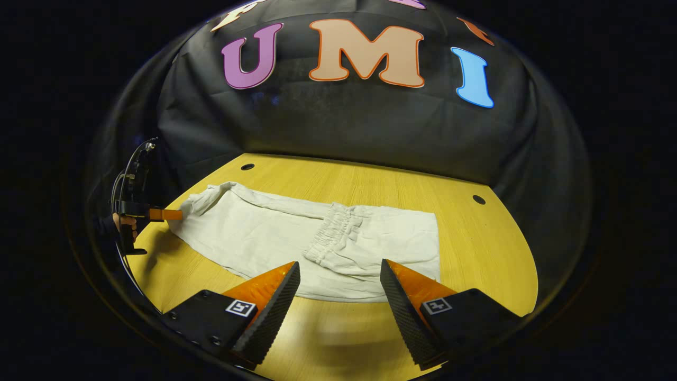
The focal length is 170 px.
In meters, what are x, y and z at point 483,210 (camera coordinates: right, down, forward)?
(0.476, 0.059, 0.407)

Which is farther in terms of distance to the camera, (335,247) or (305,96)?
(305,96)

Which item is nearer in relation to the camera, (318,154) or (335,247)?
(335,247)

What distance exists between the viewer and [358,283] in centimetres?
22.7

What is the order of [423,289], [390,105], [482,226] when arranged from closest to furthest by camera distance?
1. [423,289]
2. [482,226]
3. [390,105]

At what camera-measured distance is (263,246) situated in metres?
0.290

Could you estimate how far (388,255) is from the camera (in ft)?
0.859

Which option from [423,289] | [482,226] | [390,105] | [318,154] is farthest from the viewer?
[318,154]

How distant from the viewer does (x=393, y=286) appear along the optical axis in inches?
4.05

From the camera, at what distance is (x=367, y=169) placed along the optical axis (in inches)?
24.47

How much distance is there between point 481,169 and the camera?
50.8 centimetres

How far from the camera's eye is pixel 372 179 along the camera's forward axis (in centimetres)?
55.5

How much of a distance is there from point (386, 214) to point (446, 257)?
0.577ft

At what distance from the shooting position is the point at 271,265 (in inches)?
10.03

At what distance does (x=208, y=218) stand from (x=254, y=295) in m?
0.361

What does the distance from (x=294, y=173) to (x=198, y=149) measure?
652mm

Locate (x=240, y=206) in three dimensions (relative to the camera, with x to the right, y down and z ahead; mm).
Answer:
(-251, 33, 381)

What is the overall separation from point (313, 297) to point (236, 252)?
177mm

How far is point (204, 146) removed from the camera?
652 mm

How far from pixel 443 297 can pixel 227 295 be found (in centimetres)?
13.3

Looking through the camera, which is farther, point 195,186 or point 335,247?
point 195,186

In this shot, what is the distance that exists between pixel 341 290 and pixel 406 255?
12.9 cm

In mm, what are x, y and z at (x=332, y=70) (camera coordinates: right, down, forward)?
(-21, -444, 396)
